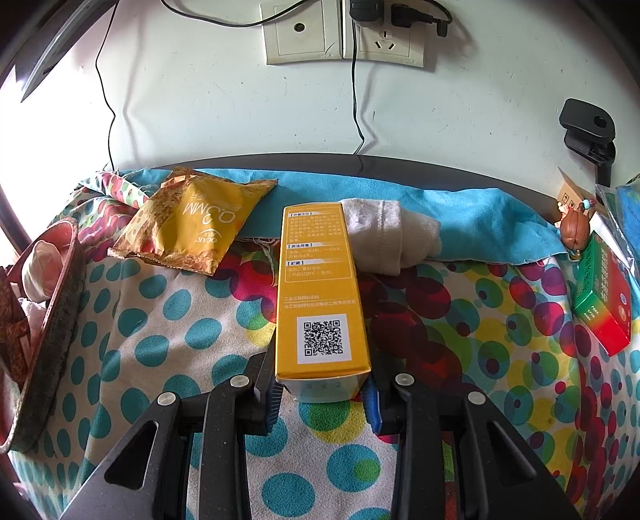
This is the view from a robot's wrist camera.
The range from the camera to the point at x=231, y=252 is 170 millimetres.
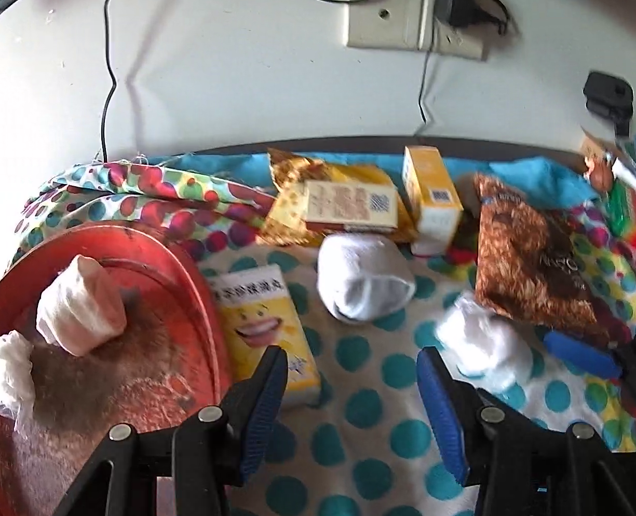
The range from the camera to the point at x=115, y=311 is 196 millimetres.
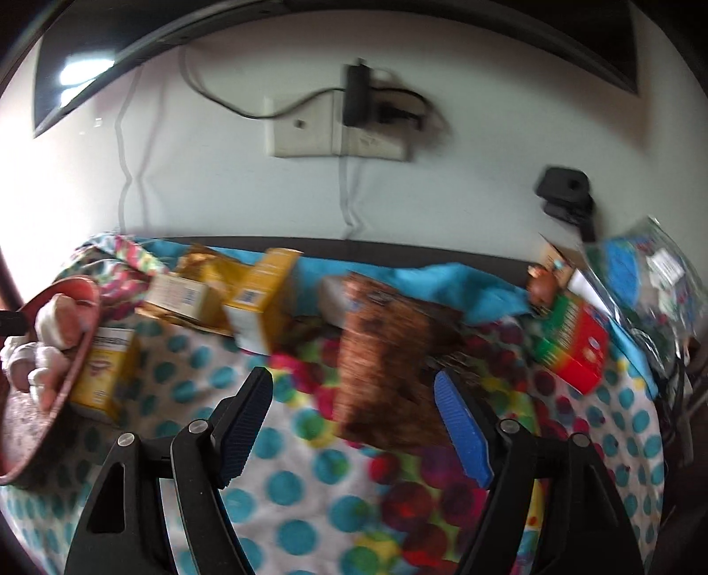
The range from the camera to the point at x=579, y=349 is 177 millimetres.
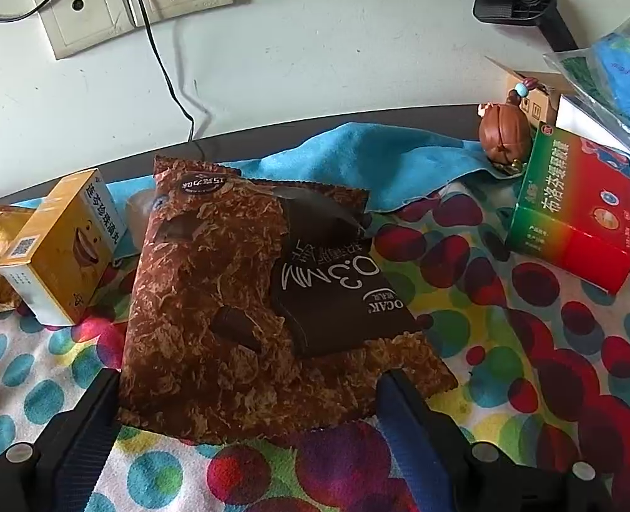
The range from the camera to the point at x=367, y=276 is 152 millimetres.
